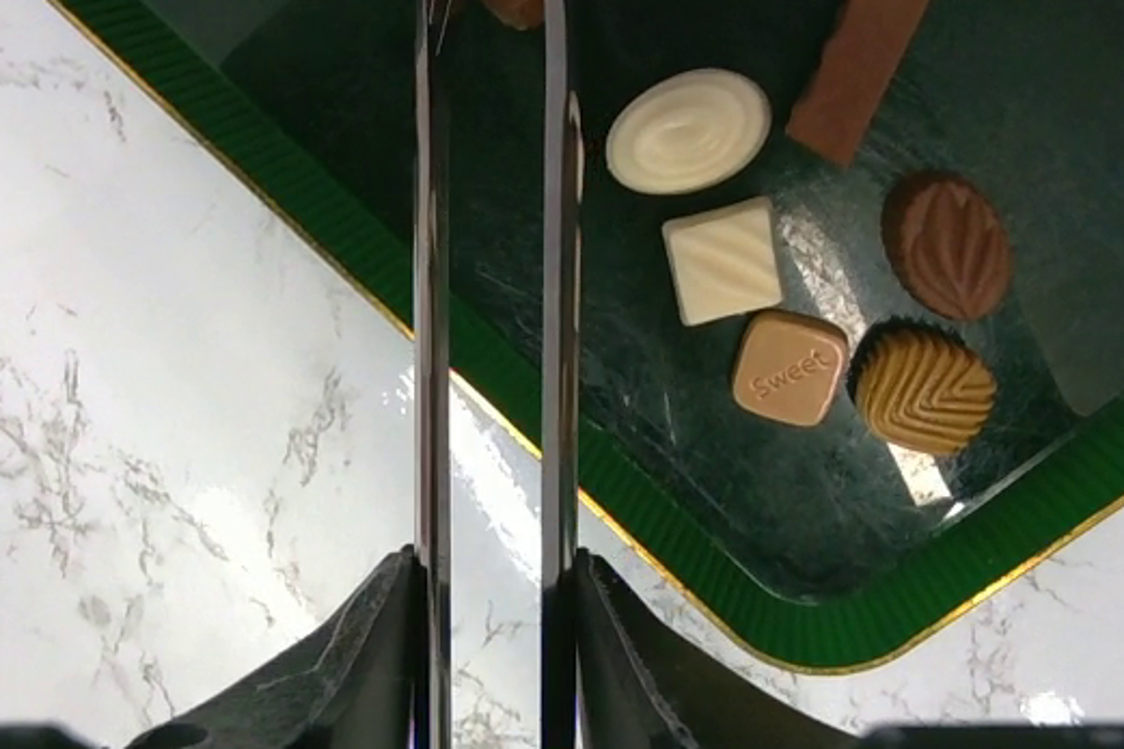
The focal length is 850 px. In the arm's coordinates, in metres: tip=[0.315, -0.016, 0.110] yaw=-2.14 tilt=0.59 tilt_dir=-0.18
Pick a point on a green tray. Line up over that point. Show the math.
Green tray: at (1062, 458)
Going straight down, the gripper lands at: (578, 426)
Gap right in the picture: about 0.121 m
Gap up in the picture: about 0.000 m
Picture right, in the arm's axes = (cos(yaw), sin(yaw)) = (cos(-2.14), sin(-2.14)) = (-0.539, -0.842)
Picture up, in the arm's axes = (-sin(yaw), cos(yaw)) = (0.842, -0.539)
Move = gap right * picture right + gap up * picture up = 0.121 * (-0.539, -0.842) + 0.000 * (0.842, -0.539) = (-0.065, -0.102) m
Goal = tip + move = (0.315, -0.016) + (-0.065, -0.102) = (0.250, -0.118) m
Length of the move = sqrt((-0.065)^2 + (-0.102)^2) = 0.121 m
Lined up already (within 0.02 m)? 0.121 >= 0.02, so no
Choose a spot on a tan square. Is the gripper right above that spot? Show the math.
Tan square: at (794, 355)
Going straight down, the gripper lands at: (578, 426)
Gap right in the picture: about 0.055 m
Gap up in the picture: about 0.024 m
Picture right, in the arm's axes = (cos(yaw), sin(yaw)) = (cos(-2.14), sin(-2.14)) = (-0.539, -0.842)
Picture up, in the arm's axes = (-sin(yaw), cos(yaw)) = (0.842, -0.539)
Move = gap right * picture right + gap up * picture up = 0.055 * (-0.539, -0.842) + 0.024 * (0.842, -0.539) = (-0.009, -0.059) m
Goal = tip + move = (0.315, -0.016) + (-0.009, -0.059) = (0.306, -0.075) m
Length of the move = sqrt((-0.009)^2 + (-0.059)^2) = 0.060 m
Lined up (within 0.02 m)? 0.060 >= 0.02, so no
